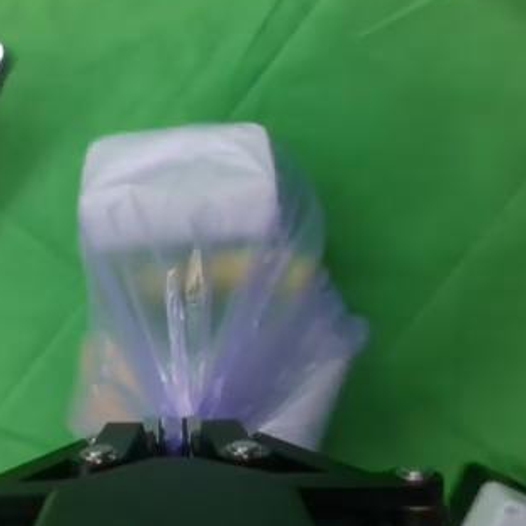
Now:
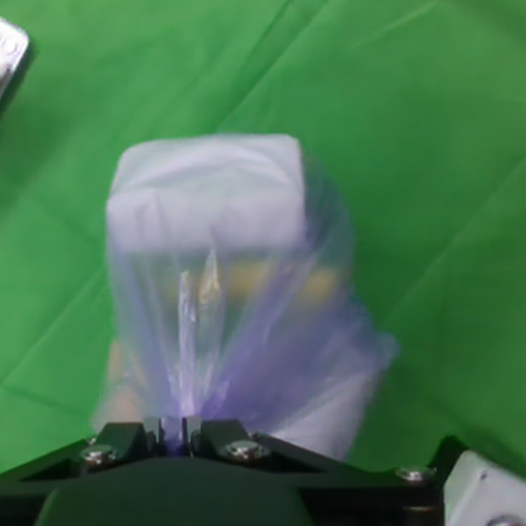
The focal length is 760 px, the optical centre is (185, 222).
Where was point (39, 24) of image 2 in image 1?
[15, 30]
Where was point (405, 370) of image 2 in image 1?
[427, 389]
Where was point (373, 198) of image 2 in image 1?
[385, 204]
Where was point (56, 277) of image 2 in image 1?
[45, 304]
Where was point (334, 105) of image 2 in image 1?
[339, 105]
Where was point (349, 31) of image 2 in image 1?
[352, 24]
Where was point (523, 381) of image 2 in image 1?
out of view
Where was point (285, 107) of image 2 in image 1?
[286, 109]
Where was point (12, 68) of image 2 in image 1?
out of view
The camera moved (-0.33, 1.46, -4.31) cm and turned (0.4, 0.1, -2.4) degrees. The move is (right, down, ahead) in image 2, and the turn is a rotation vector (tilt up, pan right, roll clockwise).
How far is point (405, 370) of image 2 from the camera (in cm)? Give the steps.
Same point in image 1: (427, 389)
Lens distortion: small
Without the rotation = (427, 389) rotated by (-0.4, -0.1, 2.4) degrees = (419, 404)
Parallax in y = 404 − 370 = 34 px
Pixels from centre = 404 − 222 = 182 px
Depth = (focal length × move down − pixels from centre × move ahead) / parallax = (760 × 1.46 − 182 × (-4.31)) / 34 = (1109.6 − (-784.42)) / 34 = 1894.02 / 34 = 55.7 cm
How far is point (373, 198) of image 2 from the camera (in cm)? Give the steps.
Same point in image 1: (385, 204)
Lens distortion: small
Without the rotation = (385, 204) rotated by (-0.4, -0.1, 2.4) degrees = (384, 218)
Parallax in y = 218 − 198 = 20 px
Pixels from centre = 218 − 222 = -4 px
Depth = (focal length × move down − pixels from centre × move ahead) / parallax = (760 × 1.46 − (-4) × (-4.31)) / 20 = (1109.6 − 17.24) / 20 = 1092.36 / 20 = 54.6 cm
